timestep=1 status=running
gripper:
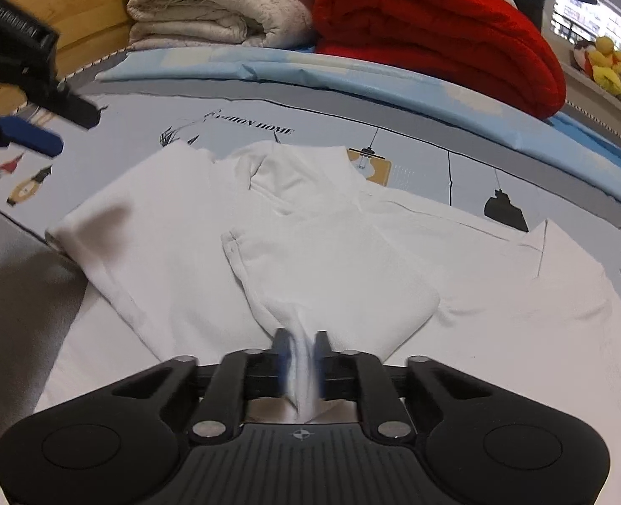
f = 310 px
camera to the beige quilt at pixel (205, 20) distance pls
The beige quilt at pixel (205, 20) sits 584 millimeters from the camera.
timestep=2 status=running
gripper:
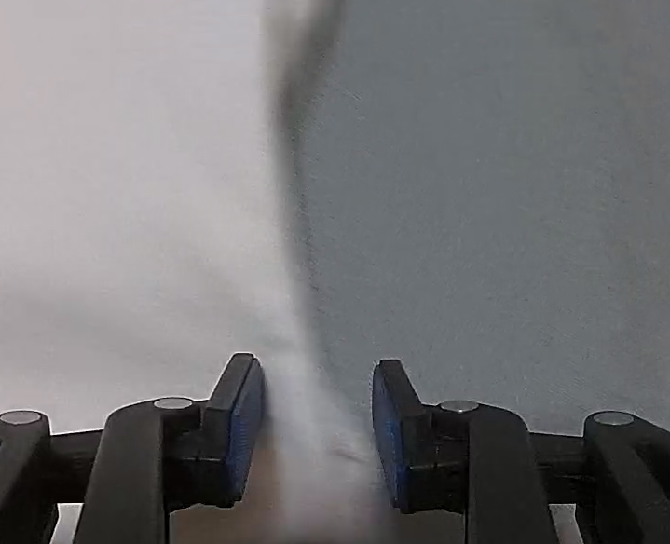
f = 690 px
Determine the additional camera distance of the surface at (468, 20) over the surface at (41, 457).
Measured from the camera, the surface at (468, 20) sits behind the surface at (41, 457) by 157 millimeters.
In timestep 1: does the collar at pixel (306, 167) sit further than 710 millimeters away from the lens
nope
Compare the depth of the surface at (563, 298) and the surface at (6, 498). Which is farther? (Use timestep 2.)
As for the surface at (563, 298) and the surface at (6, 498), the farther away is the surface at (563, 298).
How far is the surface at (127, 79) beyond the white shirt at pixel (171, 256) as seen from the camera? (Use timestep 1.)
The difference in camera distance, the surface at (127, 79) minus the white shirt at pixel (171, 256), is 313 millimeters.
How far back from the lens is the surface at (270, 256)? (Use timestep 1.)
Relative to the camera, the surface at (270, 256) sits at a depth of 210 millimeters.
